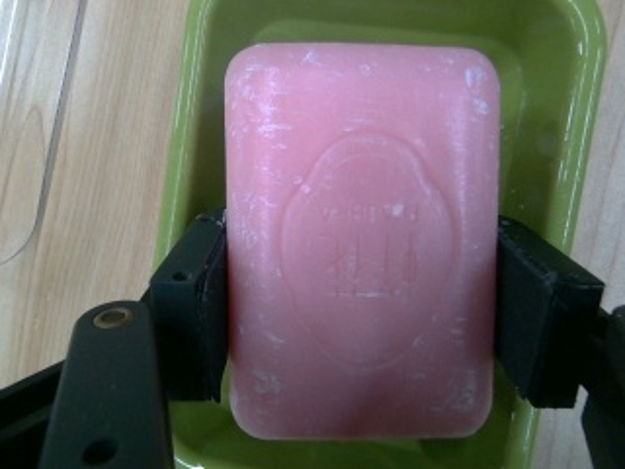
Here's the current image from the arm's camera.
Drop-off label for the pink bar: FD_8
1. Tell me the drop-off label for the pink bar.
FD_8
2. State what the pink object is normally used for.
It is normally used with water for washing hands or the body.
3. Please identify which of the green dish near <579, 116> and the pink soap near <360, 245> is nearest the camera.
The pink soap.
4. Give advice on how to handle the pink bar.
Grip it firmly but gently by its sides, since it can be slippery and its surface marks easily.
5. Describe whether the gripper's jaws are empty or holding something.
The jaws are holding a pink bar between them.
